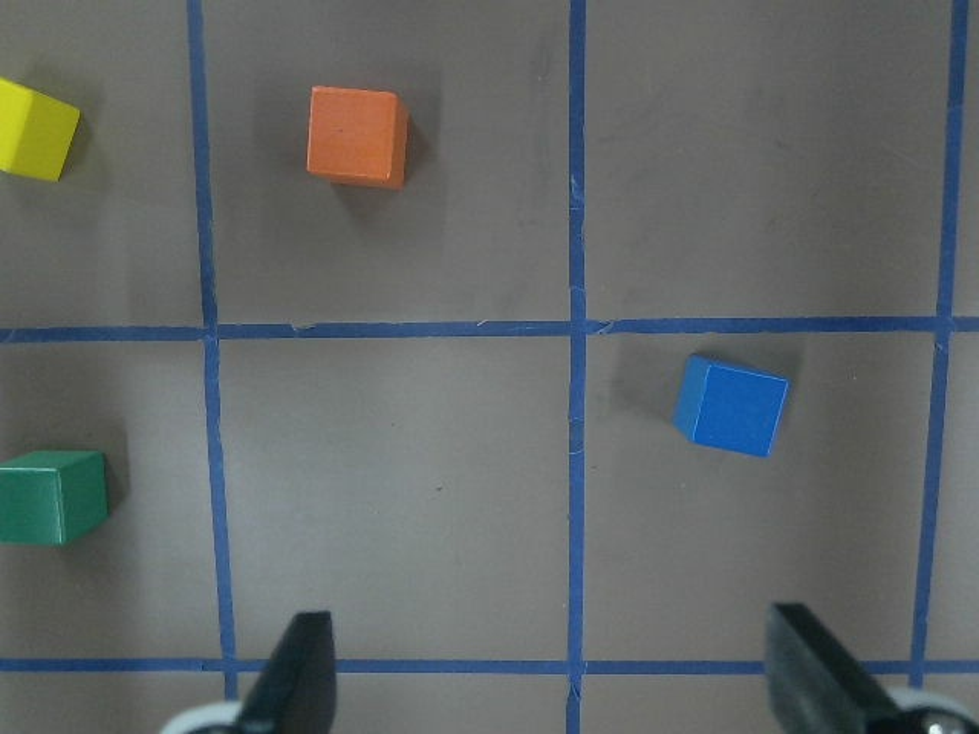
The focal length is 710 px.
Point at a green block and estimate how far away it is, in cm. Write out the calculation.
Position in the image: (52, 490)
Edges: (54, 451), (54, 545)
Apparent size = 545 − 451 = 94 px
Actual size ≈ 6.3 cm
Depth = focal length × actual size / apparent size = 710 × 6.3 / 94 = 47.6 cm
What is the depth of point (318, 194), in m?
0.465
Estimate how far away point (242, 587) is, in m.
0.500
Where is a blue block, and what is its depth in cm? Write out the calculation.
Position in the image: (728, 405)
Edges: (680, 395), (778, 419)
Apparent size = √((778 − 680)² + (419 − 395)²) = 101 px
Actual size ≈ 6.1 cm
Depth = focal length × actual size / apparent size = 710 × 6.1 / 101 = 42.9 cm
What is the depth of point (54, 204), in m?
0.470
